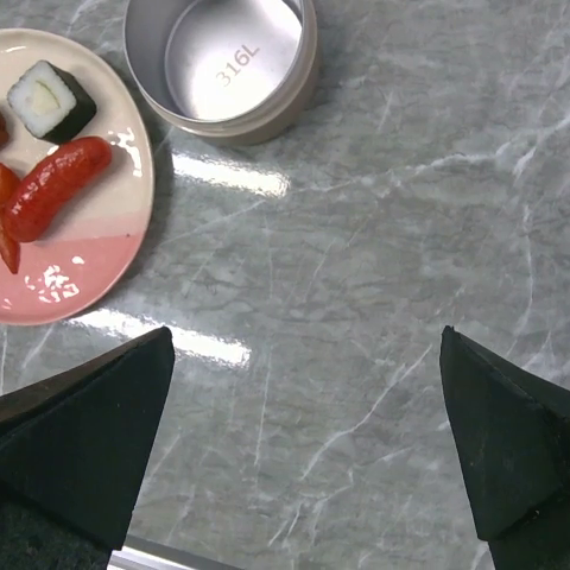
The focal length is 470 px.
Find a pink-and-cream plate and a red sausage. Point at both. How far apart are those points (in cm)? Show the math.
Pink-and-cream plate: at (69, 267), depth ~ 33.5 cm
Red sausage: at (77, 163), depth ~ 30.4 cm
Gap in the image plane ~ 7.1 cm
Depth gap = 33.5 - 30.4 = 3.1 cm
Total distance = sqrt(gap in the image plane**2 + depth gap**2) = sqrt(7.1**2 + 3.1**2) = 7.7 cm
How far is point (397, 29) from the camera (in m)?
0.31
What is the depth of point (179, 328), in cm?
33.5
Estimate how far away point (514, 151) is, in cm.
30.2
